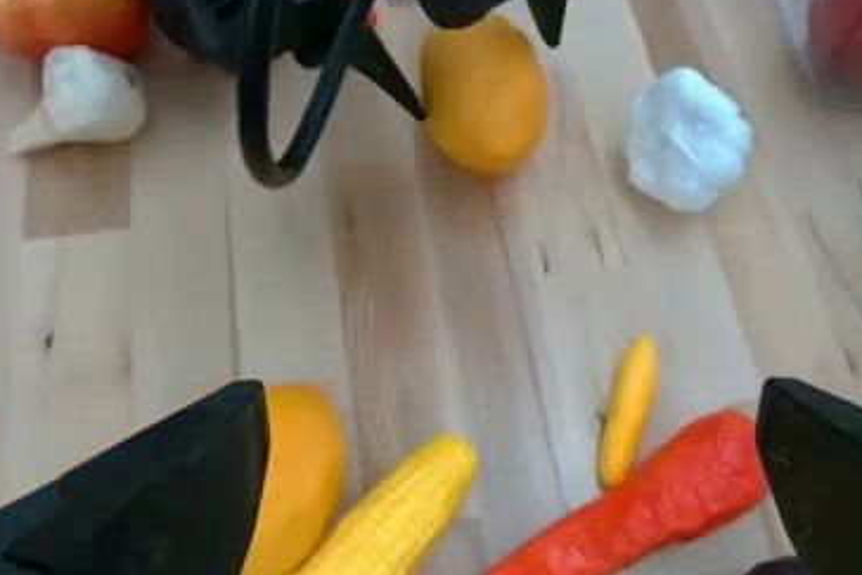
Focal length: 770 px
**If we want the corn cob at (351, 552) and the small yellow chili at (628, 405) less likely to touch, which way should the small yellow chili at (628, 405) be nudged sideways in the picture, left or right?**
Right.

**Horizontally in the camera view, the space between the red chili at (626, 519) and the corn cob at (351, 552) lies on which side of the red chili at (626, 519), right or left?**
Left.

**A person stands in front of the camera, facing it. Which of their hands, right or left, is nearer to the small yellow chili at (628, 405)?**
Left.

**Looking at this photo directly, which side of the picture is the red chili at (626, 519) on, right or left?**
Right.

